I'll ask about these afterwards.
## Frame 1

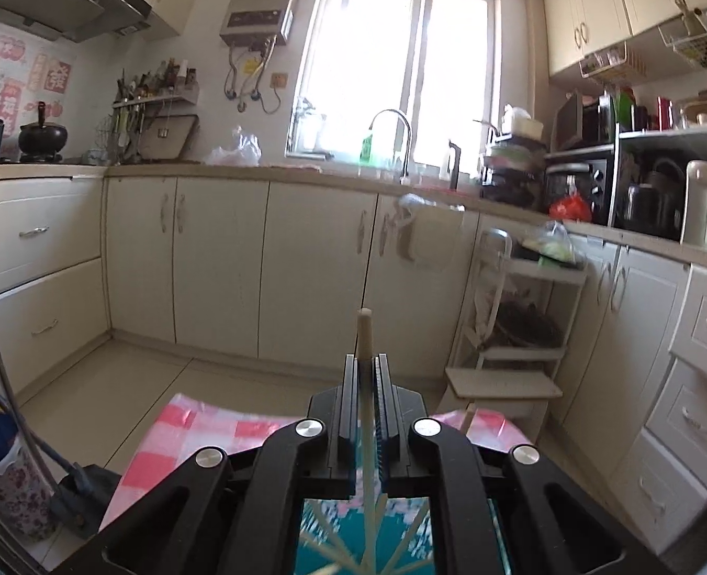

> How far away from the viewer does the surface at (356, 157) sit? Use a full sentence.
The surface at (356, 157) is at a depth of 160.6cm.
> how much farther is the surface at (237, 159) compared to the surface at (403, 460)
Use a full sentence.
From the viewpoint, the surface at (237, 159) is farther than the surface at (403, 460) by approximately 108.7cm.
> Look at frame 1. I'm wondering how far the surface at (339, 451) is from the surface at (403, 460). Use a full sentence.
The 3D distance between the surface at (403, 460) and the surface at (339, 451) comes to 1.7cm.
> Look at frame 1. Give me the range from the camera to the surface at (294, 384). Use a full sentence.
The distance from the camera to the surface at (294, 384) comes out to 121.9cm.
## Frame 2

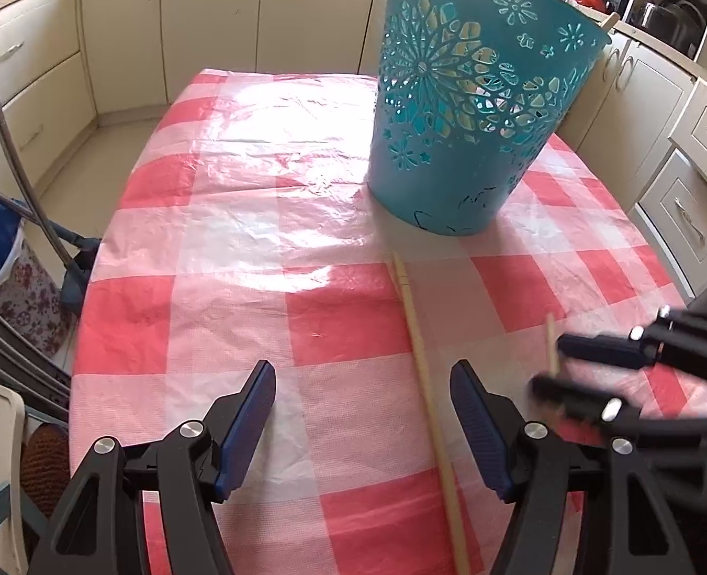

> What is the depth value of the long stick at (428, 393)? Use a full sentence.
Along the camera's viewing axis, the long stick at (428, 393) is 13.8cm out.
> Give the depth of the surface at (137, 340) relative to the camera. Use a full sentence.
From the viewpoint of this photo, the surface at (137, 340) is 12.5cm away.
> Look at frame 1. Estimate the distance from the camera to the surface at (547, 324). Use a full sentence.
The z-distance from the camera to the surface at (547, 324) is 101.4cm.
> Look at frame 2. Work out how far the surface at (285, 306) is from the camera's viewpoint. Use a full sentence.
The distance from the camera to the surface at (285, 306) is 15.3cm.
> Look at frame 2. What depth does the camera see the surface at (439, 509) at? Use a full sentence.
Along the camera's viewing axis, the surface at (439, 509) is 10.5cm out.
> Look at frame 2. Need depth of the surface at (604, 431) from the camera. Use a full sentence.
The surface at (604, 431) appears at a camera distance of 9.4cm.
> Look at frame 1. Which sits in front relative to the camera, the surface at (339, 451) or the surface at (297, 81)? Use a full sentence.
Between the surface at (339, 451) and the surface at (297, 81), the one that comes first in depth is the surface at (339, 451).
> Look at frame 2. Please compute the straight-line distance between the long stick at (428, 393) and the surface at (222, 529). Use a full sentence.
Measured in 3D, the distance from the long stick at (428, 393) to the surface at (222, 529) is 10.6cm.
